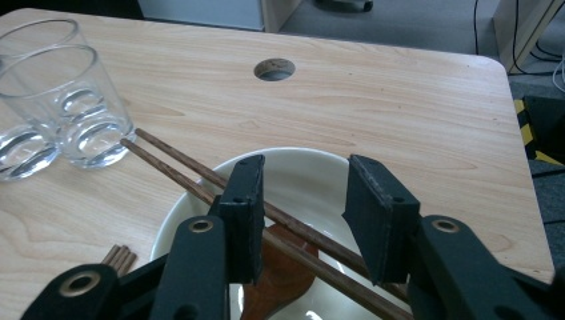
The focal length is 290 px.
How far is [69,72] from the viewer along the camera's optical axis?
0.261m

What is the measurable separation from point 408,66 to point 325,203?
0.239m

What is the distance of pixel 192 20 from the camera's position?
164.8 centimetres

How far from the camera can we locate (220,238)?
0.211 ft

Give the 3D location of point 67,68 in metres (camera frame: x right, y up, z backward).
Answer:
(-0.192, 0.082, -0.258)

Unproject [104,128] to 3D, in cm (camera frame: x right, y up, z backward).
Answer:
(-15.0, 2.6, -24.3)

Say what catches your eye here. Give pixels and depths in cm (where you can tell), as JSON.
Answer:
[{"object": "white bowl", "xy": [313, 163], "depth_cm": 16.6}, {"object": "brown spoon", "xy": [280, 280], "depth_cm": 14.8}, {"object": "glasses", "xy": [72, 100]}]

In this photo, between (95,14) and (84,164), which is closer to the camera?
(84,164)

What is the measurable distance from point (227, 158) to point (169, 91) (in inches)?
5.24

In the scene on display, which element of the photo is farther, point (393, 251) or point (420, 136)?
point (420, 136)

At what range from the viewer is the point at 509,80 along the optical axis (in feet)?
4.075

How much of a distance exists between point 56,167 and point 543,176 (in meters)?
1.234

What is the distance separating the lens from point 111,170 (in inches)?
10.24

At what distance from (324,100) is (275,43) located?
139 millimetres

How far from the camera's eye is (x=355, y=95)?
0.304 m

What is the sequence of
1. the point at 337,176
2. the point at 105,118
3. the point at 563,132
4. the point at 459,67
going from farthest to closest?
the point at 563,132, the point at 459,67, the point at 105,118, the point at 337,176

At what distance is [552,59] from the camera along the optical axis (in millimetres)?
1295

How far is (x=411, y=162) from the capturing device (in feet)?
0.792
